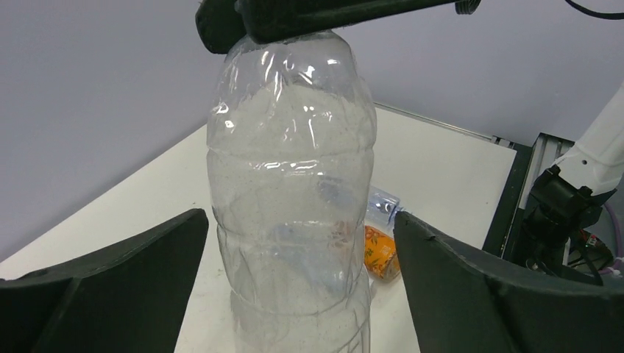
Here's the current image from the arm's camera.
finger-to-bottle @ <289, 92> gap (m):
0.067
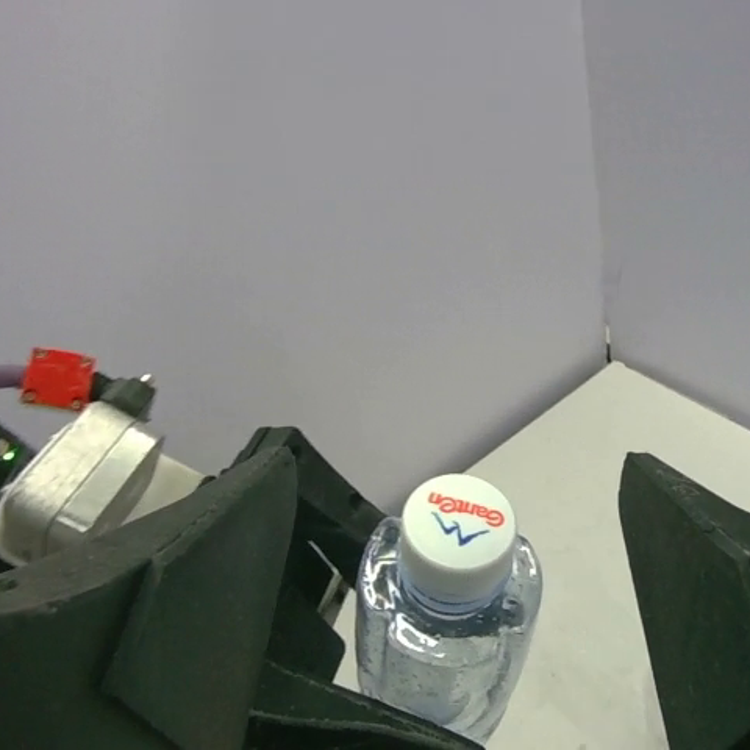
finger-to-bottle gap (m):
0.050
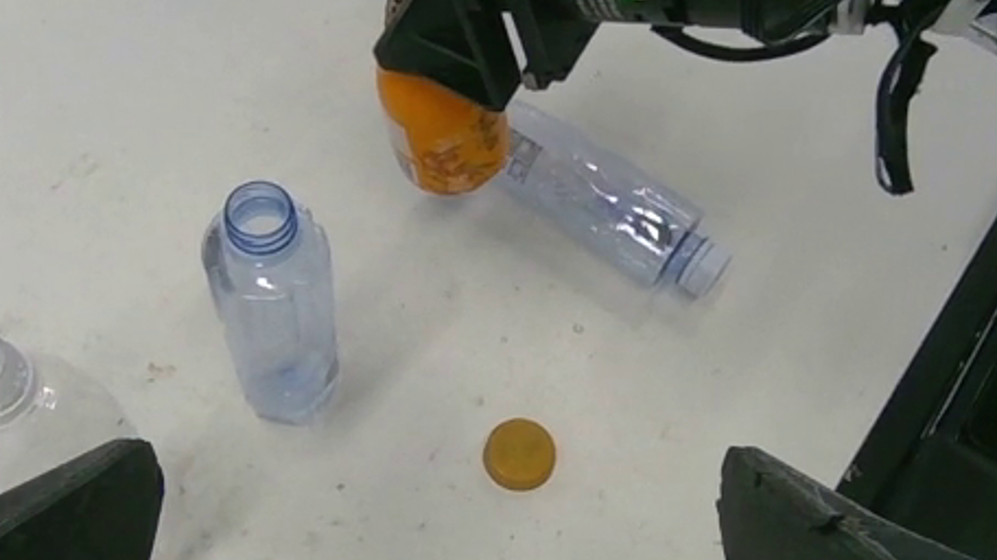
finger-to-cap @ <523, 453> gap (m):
0.387
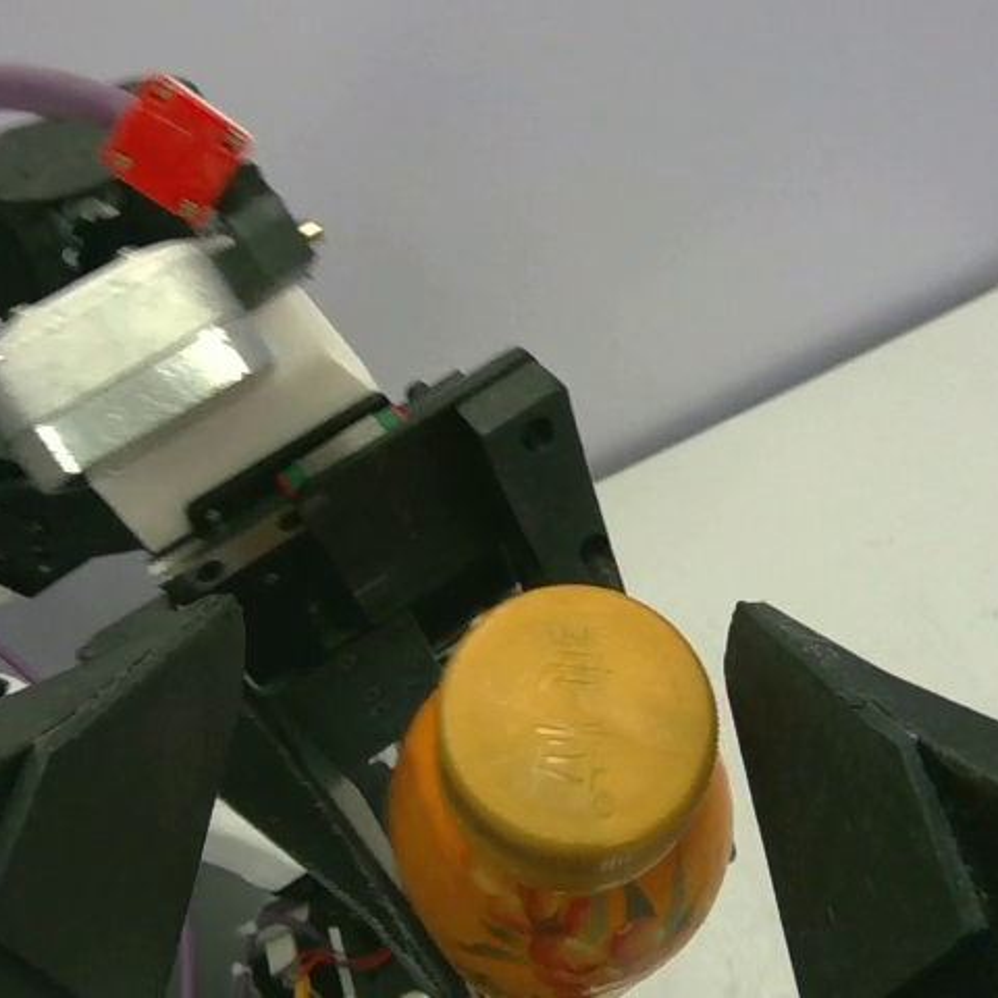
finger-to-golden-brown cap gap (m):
0.034
